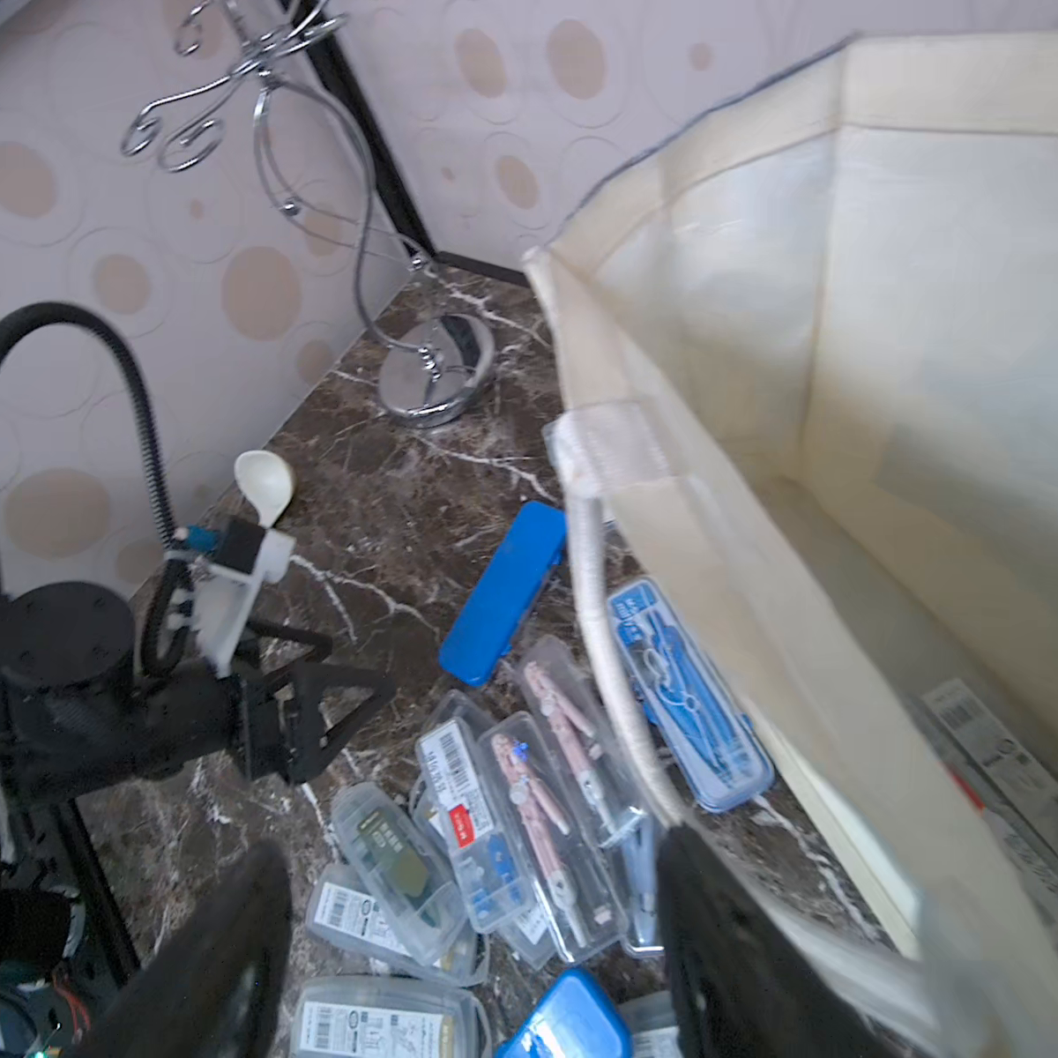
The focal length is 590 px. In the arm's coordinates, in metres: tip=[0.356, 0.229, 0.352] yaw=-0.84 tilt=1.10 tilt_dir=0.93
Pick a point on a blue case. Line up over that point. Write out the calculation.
Blue case: at (529, 553)
Where the gripper would land: (671, 934)
Offset right in the image ~ -0.072 m
Offset up in the image ~ 0.255 m
Image right, in the arm's axes = (cos(yaw), sin(yaw)) = (cos(-0.84), sin(-0.84)) = (0.667, -0.745)
Image up, in the arm's axes = (-sin(yaw), cos(yaw)) = (0.745, 0.667)
Move = offset right * image right + offset up * image up = -0.072 * (0.667, -0.745) + 0.255 * (0.745, 0.667) = (0.142, 0.224) m
New position = tip + move = (0.356, 0.229) + (0.142, 0.224) = (0.498, 0.453) m
Length of the move = sqrt(0.142**2 + 0.224**2) = 0.265 m
Lined up already (within 0.02 m)? 0.265 >= 0.02, so no
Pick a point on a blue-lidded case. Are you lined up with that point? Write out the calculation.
Blue-lidded case: at (717, 751)
Where the gripper would land: (671, 934)
Offset right in the image ~ 0.045 m
Offset up in the image ~ 0.092 m
Image right, in the arm's axes = (cos(yaw), sin(yaw)) = (cos(-0.84), sin(-0.84)) = (0.667, -0.745)
Image up, in the arm's axes = (-sin(yaw), cos(yaw)) = (0.745, 0.667)
Move = offset right * image right + offset up * image up = 0.045 * (0.667, -0.745) + 0.092 * (0.745, 0.667) = (0.099, 0.028) m
New position = tip + move = (0.356, 0.229) + (0.099, 0.028) = (0.455, 0.257) m
Length of the move = sqrt(0.099**2 + 0.028**2) = 0.103 m
Lined up (within 0.02 m)? 0.103 >= 0.02, so no
